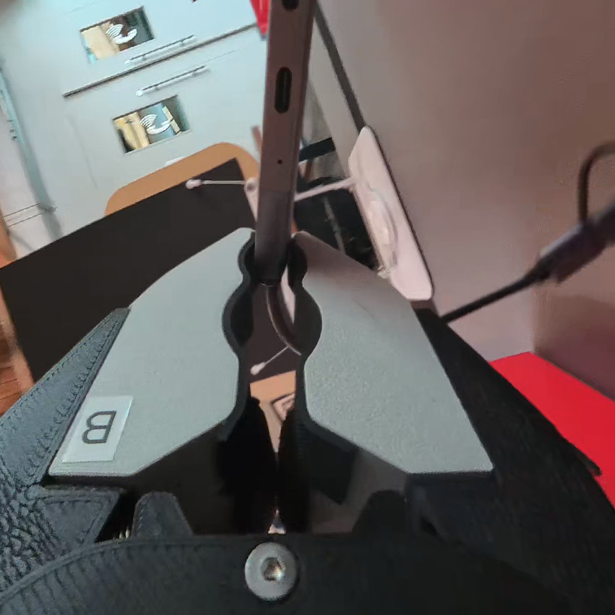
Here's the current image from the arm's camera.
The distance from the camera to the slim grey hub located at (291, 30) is 8.0 centimetres.
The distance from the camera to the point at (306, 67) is 8.5 centimetres.
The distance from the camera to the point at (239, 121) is 472.6 centimetres.
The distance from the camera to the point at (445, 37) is 30.1 centimetres.
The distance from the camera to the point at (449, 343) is 8.9 centimetres.
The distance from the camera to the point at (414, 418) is 7.5 centimetres.
